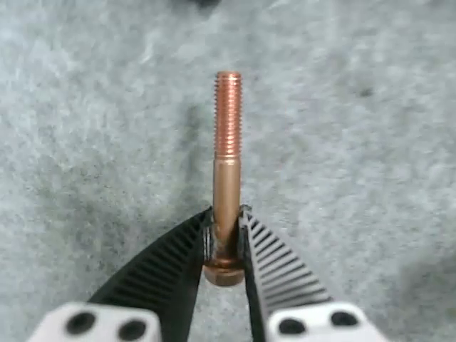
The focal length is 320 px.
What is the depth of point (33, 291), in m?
0.213
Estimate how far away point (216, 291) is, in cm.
19.7
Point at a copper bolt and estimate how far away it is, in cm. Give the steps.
Location: (226, 164)
Endpoints: (223, 71), (223, 286)
Apparent span = 286 − 71 = 215 px
Actual span ≈ 8.1 cm
Distance = focal length × actual span / apparent span = 320 × 8.1 / 215 = 12.1 cm
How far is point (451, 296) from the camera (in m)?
0.175
